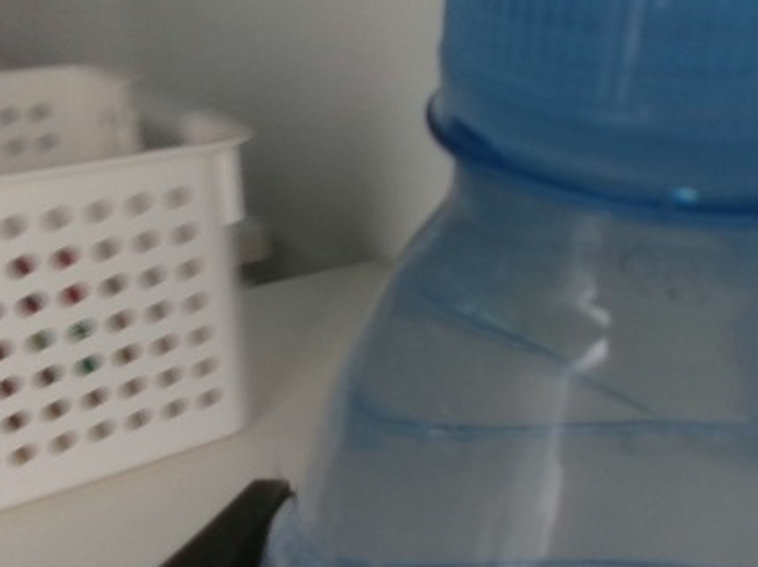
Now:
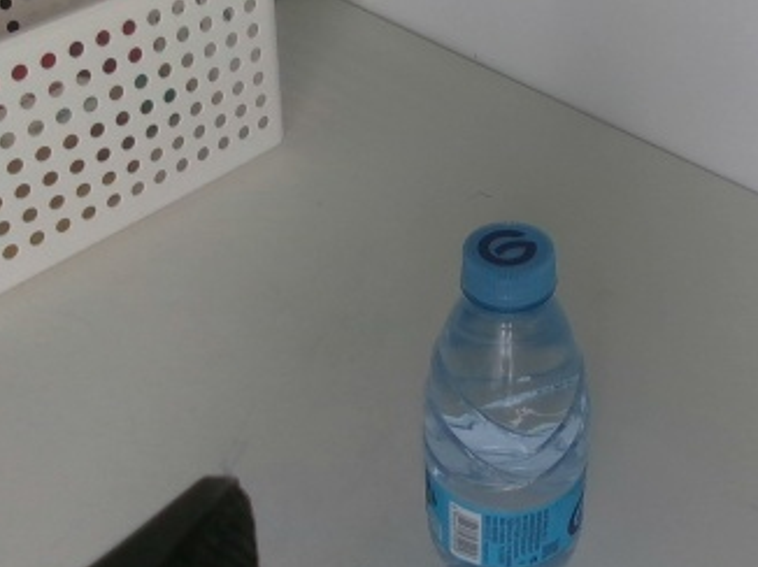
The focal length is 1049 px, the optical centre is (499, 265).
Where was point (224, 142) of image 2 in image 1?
[138, 420]
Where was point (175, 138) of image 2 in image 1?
[50, 402]
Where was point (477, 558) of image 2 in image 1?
out of view
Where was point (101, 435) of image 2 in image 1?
out of view
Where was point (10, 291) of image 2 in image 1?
out of view
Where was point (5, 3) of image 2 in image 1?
out of view
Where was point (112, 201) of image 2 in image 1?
out of view
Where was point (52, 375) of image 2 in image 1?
out of view
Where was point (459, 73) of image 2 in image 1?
hidden
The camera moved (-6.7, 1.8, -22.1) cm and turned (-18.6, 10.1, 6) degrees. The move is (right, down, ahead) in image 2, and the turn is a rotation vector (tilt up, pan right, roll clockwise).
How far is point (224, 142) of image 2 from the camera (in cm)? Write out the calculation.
Match in image 1: (138, 420)
Lens distortion: small
Corrected for the turn = (138, 420) rotated by (18.6, -10.1, -6) degrees = (-83, 125)
Disparity in x = -83 - 224 = -307 px
Pixels from centre = -83 - 499 = -582 px
Depth = (focal length × move right - pixels from centre × move ahead) / disparity = (1049 × (-6.7) - (-582) × (-22.1)) / (-307) = (-7028.3 - 12862.2) / (-307) = -19890.5 / (-307) = 64.8 cm
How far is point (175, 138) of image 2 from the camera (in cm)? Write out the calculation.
Match in image 1: (50, 402)
Lens distortion: small
Corrected for the turn = (50, 402) rotated by (18.6, -10.1, -6) degrees = (-192, 116)
Disparity in x = -192 - 175 = -367 px
Pixels from centre = -192 - 499 = -691 px
Depth = (focal length × move right - pixels from centre × move ahead) / disparity = (1049 × (-6.7) - (-691) × (-22.1)) / (-367) = (-7028.3 - 15271.1) / (-367) = -22299.4 / (-367) = 60.8 cm
